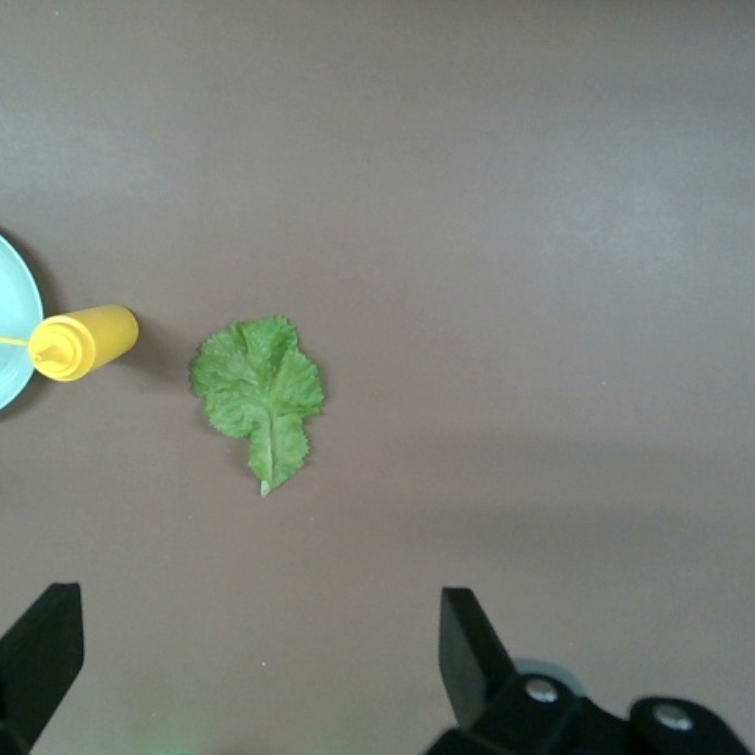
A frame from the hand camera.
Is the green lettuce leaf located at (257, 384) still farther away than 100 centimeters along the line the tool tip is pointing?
no
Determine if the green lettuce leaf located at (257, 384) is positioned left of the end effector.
yes
